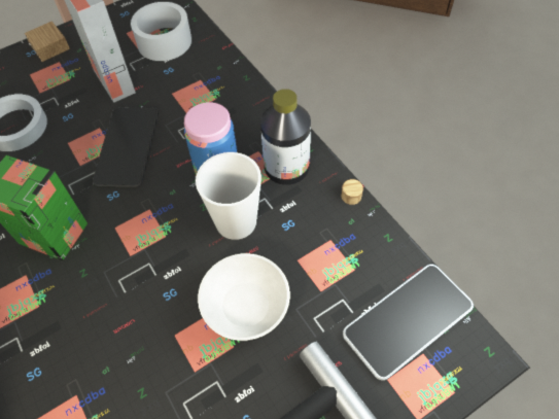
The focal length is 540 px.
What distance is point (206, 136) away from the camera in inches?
26.58

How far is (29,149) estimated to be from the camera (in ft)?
2.707

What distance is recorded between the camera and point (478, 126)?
6.334ft

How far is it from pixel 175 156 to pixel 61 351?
313 millimetres

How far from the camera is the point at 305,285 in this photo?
0.698 metres

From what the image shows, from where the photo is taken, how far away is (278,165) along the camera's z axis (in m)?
0.741

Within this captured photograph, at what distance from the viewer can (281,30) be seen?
2224mm

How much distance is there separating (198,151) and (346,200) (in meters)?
0.214

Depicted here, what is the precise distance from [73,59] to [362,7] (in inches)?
64.74

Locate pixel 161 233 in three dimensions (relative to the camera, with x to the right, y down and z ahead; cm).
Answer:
(-16.2, 3.2, 74.2)

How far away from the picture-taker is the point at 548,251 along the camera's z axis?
5.475ft

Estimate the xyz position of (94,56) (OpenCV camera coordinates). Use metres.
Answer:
(-0.277, -0.230, 0.796)

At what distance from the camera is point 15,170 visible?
0.648m

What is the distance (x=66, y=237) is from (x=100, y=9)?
31.6 cm

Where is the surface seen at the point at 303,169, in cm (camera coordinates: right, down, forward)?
(3.3, -5.7, 76.3)

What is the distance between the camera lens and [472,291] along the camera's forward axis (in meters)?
1.607
